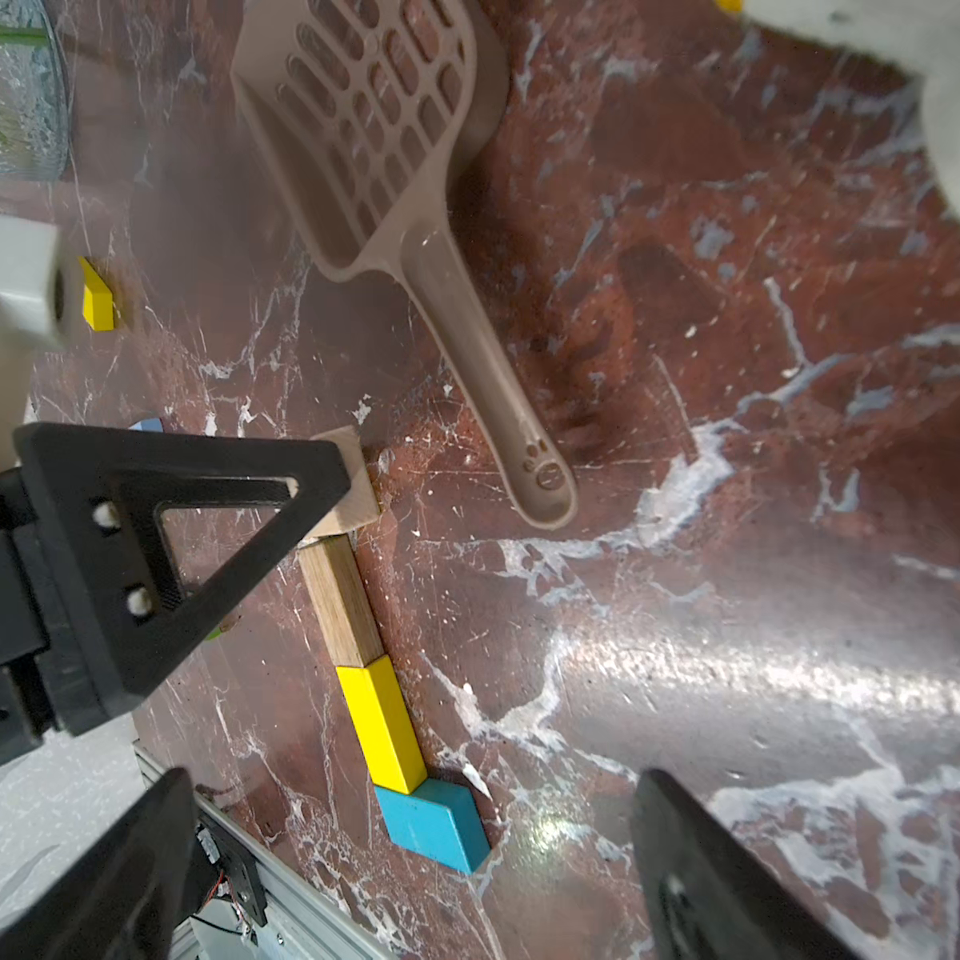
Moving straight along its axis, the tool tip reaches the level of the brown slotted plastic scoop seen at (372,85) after sixteen centimetres.
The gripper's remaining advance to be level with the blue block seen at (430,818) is ten centimetres.
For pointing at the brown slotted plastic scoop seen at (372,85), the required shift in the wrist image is up.
